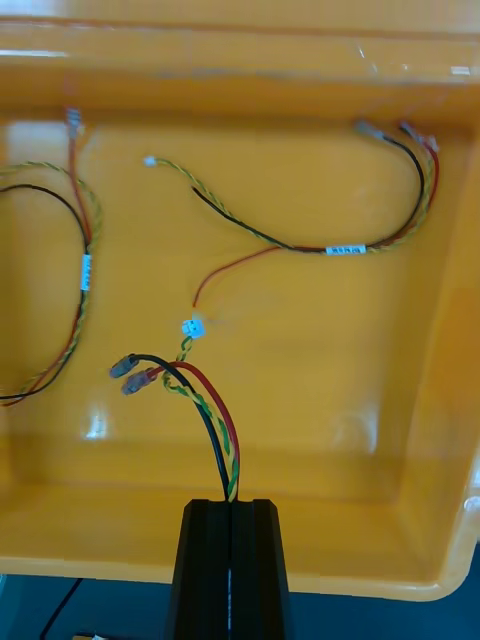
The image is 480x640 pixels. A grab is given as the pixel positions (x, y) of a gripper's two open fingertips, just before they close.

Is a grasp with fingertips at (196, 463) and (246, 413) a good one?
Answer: Yes

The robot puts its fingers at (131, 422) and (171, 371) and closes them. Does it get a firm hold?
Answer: No

